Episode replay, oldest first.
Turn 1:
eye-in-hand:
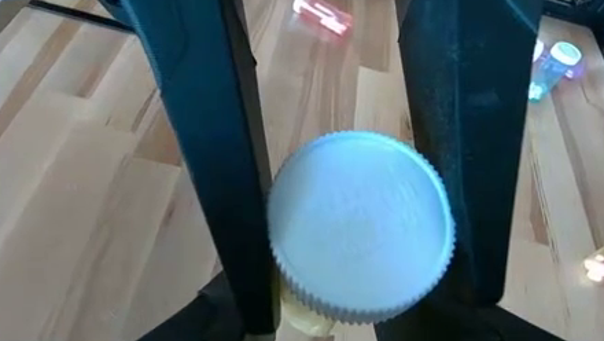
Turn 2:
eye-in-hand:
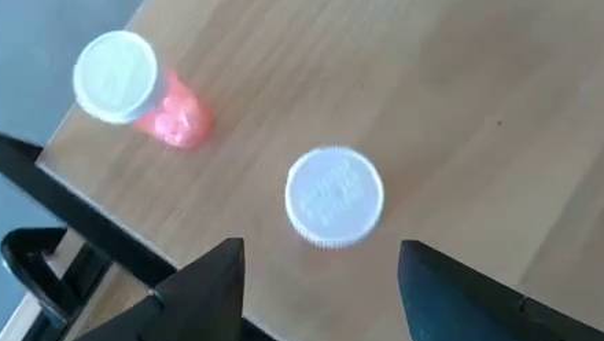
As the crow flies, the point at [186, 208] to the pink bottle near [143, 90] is 6.7 centimeters.
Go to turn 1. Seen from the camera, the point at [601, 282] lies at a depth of 35.8 centimeters.
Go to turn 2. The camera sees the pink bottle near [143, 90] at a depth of 12.8 centimeters.
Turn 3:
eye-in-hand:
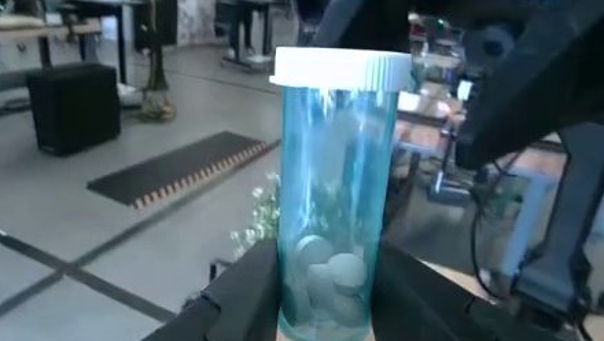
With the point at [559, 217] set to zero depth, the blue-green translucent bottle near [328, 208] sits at -45.8 centimeters.
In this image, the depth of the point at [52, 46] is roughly 368.6 centimeters.
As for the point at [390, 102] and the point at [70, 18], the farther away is the point at [70, 18].
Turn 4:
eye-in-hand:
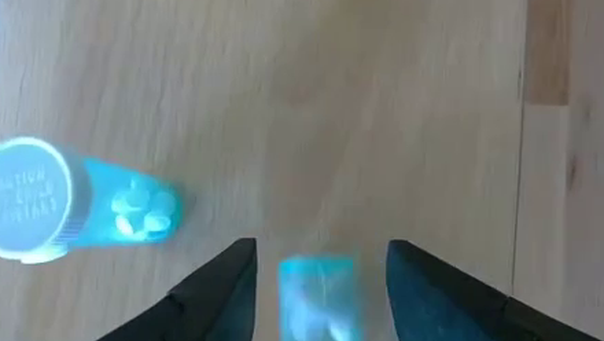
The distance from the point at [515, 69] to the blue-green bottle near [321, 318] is 9.7 centimeters.
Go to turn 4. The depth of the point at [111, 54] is 16.1 centimeters.
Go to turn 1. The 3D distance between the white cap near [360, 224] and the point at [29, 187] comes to 30.6 centimeters.
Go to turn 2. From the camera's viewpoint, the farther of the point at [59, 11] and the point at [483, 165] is the point at [59, 11].
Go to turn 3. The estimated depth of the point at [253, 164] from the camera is 330.5 centimeters.
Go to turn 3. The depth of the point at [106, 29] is 395.5 centimeters.
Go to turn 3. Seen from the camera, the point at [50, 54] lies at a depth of 353.1 centimeters.
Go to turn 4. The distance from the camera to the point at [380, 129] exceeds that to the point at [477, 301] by 7.0 centimeters.
